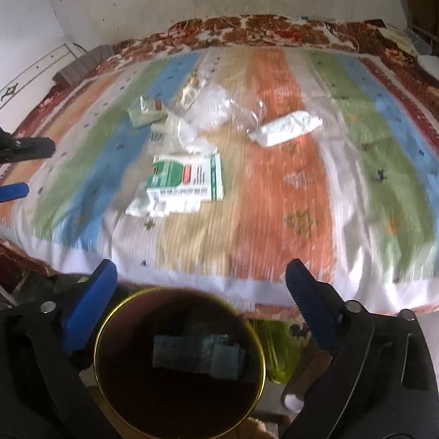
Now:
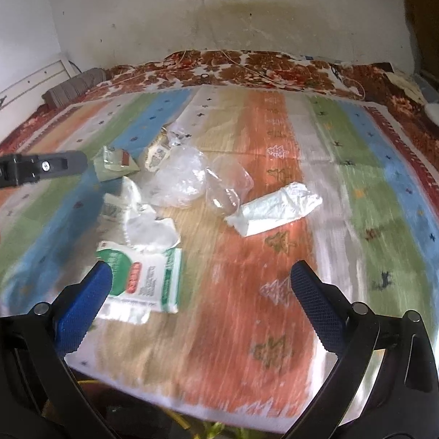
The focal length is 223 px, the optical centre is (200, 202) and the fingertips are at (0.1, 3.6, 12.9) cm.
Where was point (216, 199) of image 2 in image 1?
[240, 122]
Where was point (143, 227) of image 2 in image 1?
[188, 140]
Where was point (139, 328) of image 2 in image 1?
[193, 215]
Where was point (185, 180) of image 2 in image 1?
[215, 107]
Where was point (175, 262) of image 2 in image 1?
[217, 163]
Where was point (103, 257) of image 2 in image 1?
[158, 167]
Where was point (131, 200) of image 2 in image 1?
[177, 123]
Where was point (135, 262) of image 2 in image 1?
[186, 164]
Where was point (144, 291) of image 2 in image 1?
[197, 180]
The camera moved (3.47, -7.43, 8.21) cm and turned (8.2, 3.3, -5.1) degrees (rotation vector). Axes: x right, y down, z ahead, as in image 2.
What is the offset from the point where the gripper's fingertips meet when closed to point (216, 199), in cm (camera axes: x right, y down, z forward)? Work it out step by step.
Match in image 1: (240, 122)
Lens distortion: too large to triangulate
Depth by eye ≈ 30.3 cm
Right of the camera = (x - centre x) · depth / focal length = (216 - 200) · 30.3 / 223 = 2.2 cm
Down from the camera = (y - centre y) · depth / focal length = (199 - 202) · 30.3 / 223 = -0.4 cm
From the fingertips = (right, down, depth) - fingertips = (2.2, -0.4, 30.3) - (0.1, 3.6, 12.9) = (2.1, -4.0, 17.4) cm
Would closing now pinch that exact spot? no
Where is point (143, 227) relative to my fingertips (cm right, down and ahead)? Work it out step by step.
Match in image 1: (188, 140)
Lens distortion: small
Without the rotation = (188, 140) rotated by (-8.2, -3.3, 5.1) degrees = (180, 172)
Disparity in y = 172 - 227 = -55 px
Pixels from centre = 172 - 202 = -30 px
Depth = (focal length · move down - pixels from centre · move ahead) / disparity = (223 · (-7.43) - (-30) · 8.21) / (-55) = (-1656.89 - (-246.3)) / (-55) = -1410.59 / (-55) = 25.6 cm
Right of the camera ≈ -6.8 cm
Down from the camera ≈ 3.0 cm
From the fingertips = (right, down, depth) - fingertips = (-6.8, 3.0, 25.6) - (0.1, 3.6, 12.9) = (-6.9, -0.6, 12.7) cm
Would closing now pinch that exact spot? no
